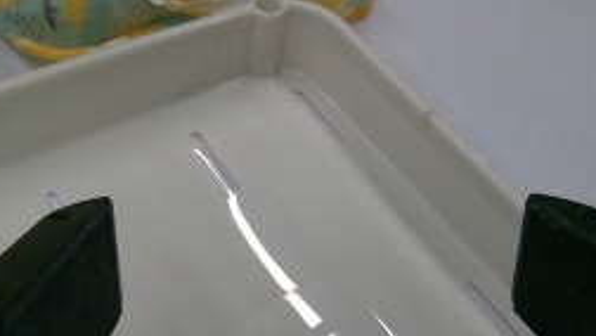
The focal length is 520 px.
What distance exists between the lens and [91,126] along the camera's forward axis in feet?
0.694

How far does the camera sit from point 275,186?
21.7cm

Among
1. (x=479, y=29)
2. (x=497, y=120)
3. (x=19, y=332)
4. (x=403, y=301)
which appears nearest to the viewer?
(x=19, y=332)

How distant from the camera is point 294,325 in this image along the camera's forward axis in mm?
182

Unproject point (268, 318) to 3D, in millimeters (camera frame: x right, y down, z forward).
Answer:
(-11, 54, 182)

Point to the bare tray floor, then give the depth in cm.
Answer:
(306, 294), 19.1 cm

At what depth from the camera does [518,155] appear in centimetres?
25.6

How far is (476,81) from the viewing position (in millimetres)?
283

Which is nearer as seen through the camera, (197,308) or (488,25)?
(197,308)

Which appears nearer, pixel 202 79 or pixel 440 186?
pixel 440 186

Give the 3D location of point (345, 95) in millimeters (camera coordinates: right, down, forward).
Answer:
(22, -33, 238)

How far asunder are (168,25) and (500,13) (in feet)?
0.684

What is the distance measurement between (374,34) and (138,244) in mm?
178

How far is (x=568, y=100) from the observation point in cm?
28.8

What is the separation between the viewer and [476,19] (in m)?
0.317

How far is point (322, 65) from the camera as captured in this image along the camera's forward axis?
0.242 meters

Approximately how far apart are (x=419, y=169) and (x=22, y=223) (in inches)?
6.21

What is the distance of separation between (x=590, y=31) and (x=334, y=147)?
20.6 centimetres
